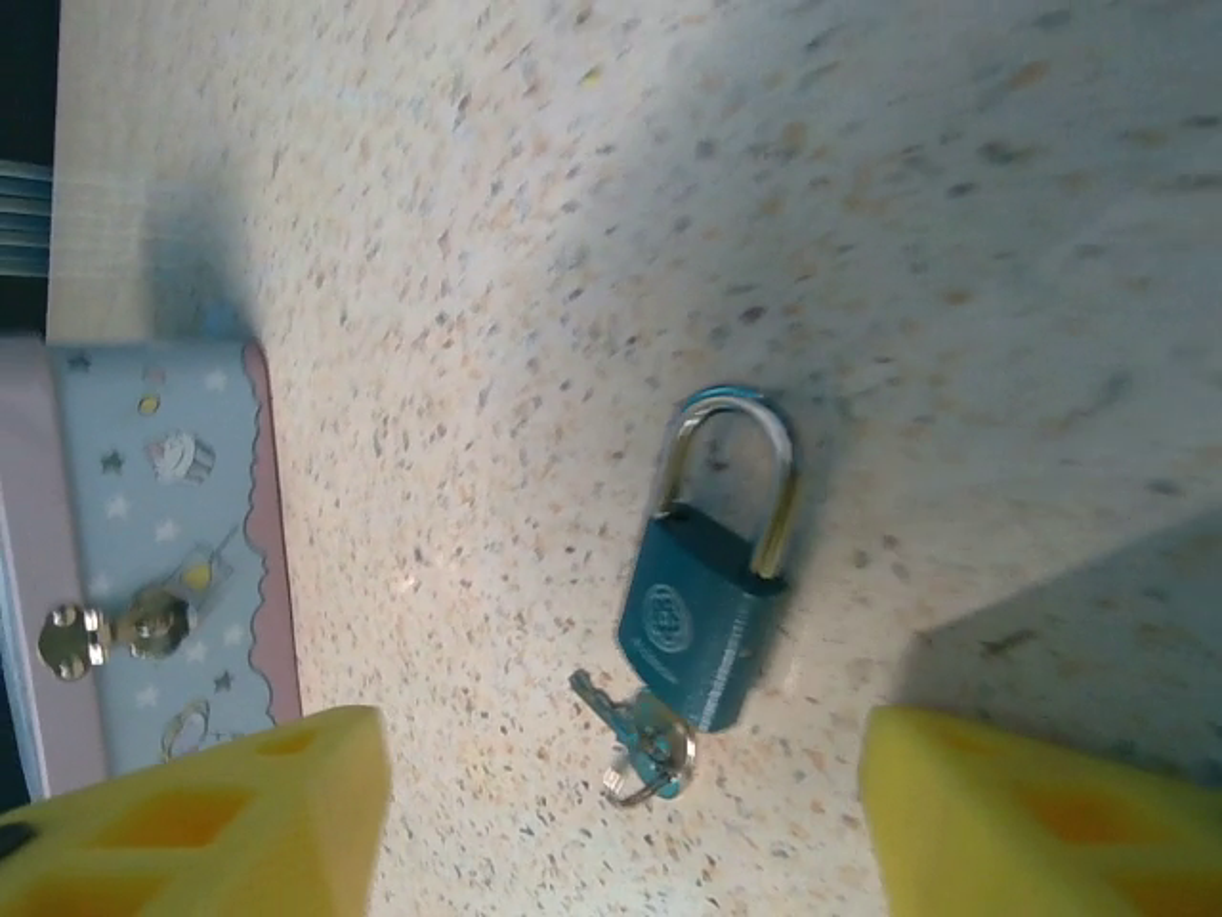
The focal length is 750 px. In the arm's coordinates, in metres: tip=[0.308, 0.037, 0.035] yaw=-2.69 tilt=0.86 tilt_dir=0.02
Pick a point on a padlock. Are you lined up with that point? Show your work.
Padlock: pixel (703, 597)
Going straight down, the gripper lands at: (705, 705)
Offset right in the image: about 0.000 m
Offset up in the image: about 0.016 m
Image right, in the arm's axes = (cos(yaw), sin(yaw)) = (cos(-2.69), sin(-2.69)) = (-0.900, -0.436)
Image up, in the arm's axes = (-sin(yaw), cos(yaw)) = (0.436, -0.900)
Move = offset right * image right + offset up * image up = 0.000 * (-0.900, -0.436) + 0.016 * (0.436, -0.900) = (0.007, -0.014) m
New position = tip + move = (0.308, 0.037) + (0.007, -0.014) = (0.315, 0.023) m
Length of the move = sqrt(0.007^2 + (-0.014)^2) = 0.016 m
Lined up (within 0.02 m)? 0.016 < 0.02, so yes
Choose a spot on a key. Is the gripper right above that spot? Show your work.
Key: pixel (642, 738)
Going straight down, the gripper lands at: (705, 705)
Offset right in the image: about -0.024 m
Offset up in the image: about -0.018 m
Image right, in the arm's axes = (cos(yaw), sin(yaw)) = (cos(-2.69), sin(-2.69)) = (-0.900, -0.436)
Image up, in the arm's axes = (-sin(yaw), cos(yaw)) = (0.436, -0.900)
Move = offset right * image right + offset up * image up = -0.024 * (-0.900, -0.436) + (-0.018) * (0.436, -0.900) = (0.014, 0.027) m
New position = tip + move = (0.308, 0.037) + (0.014, 0.027) = (0.322, 0.064) m
Length of the move = sqrt(0.014^2 + 0.027^2) = 0.030 m
Lined up (within 0.02 m)? 0.030 >= 0.02, so no
